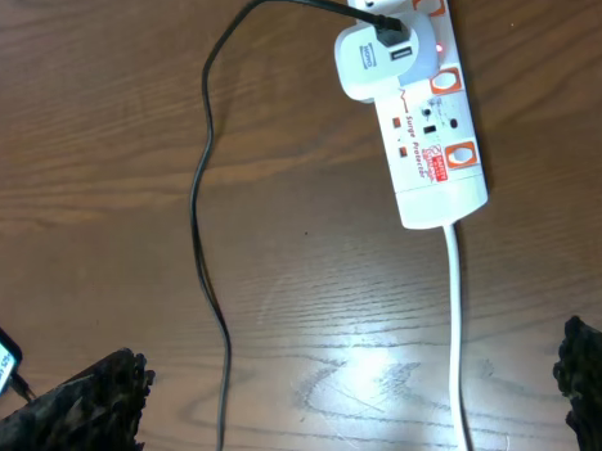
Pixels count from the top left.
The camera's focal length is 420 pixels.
| TCP vertical move in camera frame for the white adapter at (x=372, y=57) | Up. |
| the white adapter at (x=372, y=57) lateral offset from the gripper axis | Right: 24mm. |
| the white adapter at (x=372, y=57) approach-axis distance ahead of gripper | 223mm. |
